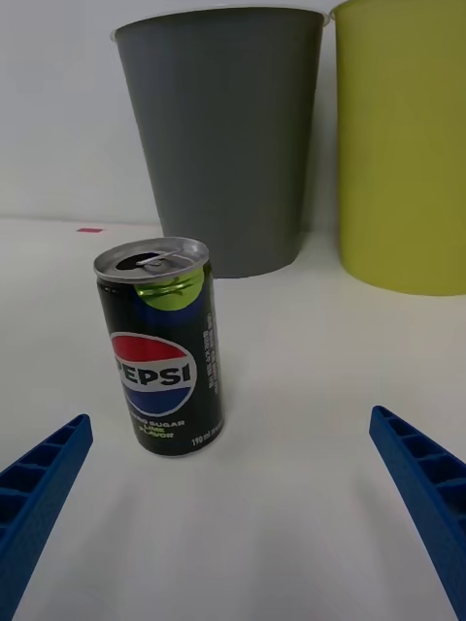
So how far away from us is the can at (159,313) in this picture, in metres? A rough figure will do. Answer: The can at (159,313) sits about 0.16 m away.
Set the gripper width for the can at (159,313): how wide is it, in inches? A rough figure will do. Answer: My estimate is 2 in.
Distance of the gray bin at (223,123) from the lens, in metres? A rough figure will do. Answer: Looks like 0.32 m.
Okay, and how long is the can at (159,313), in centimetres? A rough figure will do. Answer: That's around 11 cm.
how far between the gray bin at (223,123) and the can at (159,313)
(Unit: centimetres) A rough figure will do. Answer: They're about 23 cm apart.
